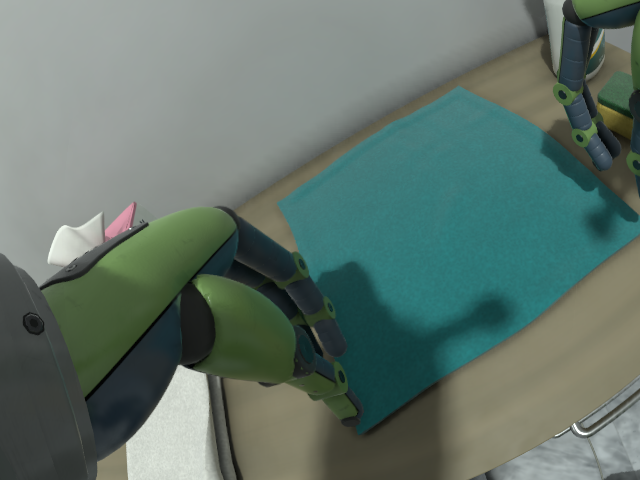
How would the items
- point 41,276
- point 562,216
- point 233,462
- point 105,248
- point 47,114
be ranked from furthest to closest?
point 41,276
point 47,114
point 233,462
point 562,216
point 105,248

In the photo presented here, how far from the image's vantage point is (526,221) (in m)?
0.22

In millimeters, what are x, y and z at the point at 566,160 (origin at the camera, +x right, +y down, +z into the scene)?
(211, -68, 220)

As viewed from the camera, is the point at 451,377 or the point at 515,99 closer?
the point at 451,377

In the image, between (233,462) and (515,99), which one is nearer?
(233,462)

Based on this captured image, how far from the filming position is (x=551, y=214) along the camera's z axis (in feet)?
0.68

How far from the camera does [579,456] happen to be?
0.54 meters

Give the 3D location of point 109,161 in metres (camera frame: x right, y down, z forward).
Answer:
(-0.255, -0.095, 0.333)

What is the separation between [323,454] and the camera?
20.0 centimetres

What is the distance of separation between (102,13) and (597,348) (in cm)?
49.2

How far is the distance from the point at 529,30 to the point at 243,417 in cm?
56.9

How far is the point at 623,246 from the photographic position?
0.534ft

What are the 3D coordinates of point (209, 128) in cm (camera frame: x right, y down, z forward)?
(-12.6, -12.7, 34.5)

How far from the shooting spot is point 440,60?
0.34 m

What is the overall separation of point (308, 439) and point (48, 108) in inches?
16.71

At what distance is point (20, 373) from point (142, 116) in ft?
1.18

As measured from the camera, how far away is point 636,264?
6.06 inches

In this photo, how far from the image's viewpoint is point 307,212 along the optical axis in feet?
1.13

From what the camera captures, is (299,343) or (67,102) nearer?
(299,343)

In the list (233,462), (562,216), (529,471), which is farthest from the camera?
(529,471)

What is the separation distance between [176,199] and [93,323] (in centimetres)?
38.4

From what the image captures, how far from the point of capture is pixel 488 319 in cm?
19.5

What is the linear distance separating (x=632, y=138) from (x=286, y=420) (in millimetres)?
303
